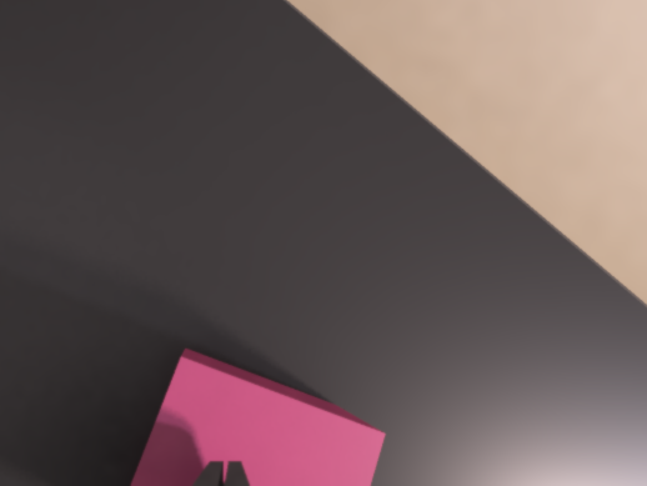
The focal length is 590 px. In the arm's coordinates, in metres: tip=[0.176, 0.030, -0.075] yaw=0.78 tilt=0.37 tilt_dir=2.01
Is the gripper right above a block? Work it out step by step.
Block: pixel (254, 431)
Where the gripper would land: (225, 475)
Offset right in the image ≈ 0.006 m
Offset up in the image ≈ 0.009 m
Image right, in the arm's axes = (cos(yaw), sin(yaw)) = (cos(0.78), sin(0.78)) = (0.711, 0.703)
Image up, in the arm's axes = (-sin(yaw), cos(yaw)) = (-0.703, 0.711)
Move = offset right · image right + offset up · image up = 0.006 · (0.711, 0.703) + 0.009 · (-0.703, 0.711) = (-0.002, 0.011) m
Goal = tip + move = (0.176, 0.030) + (-0.002, 0.011) = (0.174, 0.041) m
Length of the move = √((-0.002)² + 0.011²) = 0.011 m
Lined up (within 0.02 m)? 0.011 < 0.02, so yes
